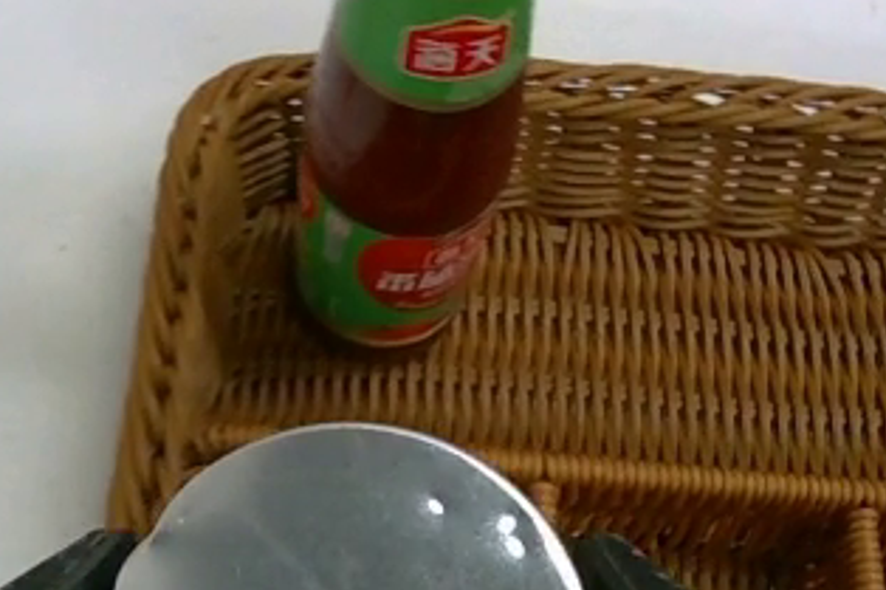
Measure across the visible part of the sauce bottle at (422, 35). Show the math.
True size ≈ 4.0 cm
Edges: (335, 19), (526, 55)
Apparent size = √((526 - 335)² + (55 - 19)²) = 194 px
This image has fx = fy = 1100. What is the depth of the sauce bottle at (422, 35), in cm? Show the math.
Depth = focal length · true size / apparent size = 1100 · 4.0 / 194 = 22.7 cm
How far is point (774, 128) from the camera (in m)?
0.331
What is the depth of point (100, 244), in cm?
36.2
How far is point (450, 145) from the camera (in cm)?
23.7
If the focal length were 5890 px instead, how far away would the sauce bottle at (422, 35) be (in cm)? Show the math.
Depth = focal length · true size / apparent size = 5890 · 4.0 / 194 = 121.4 cm
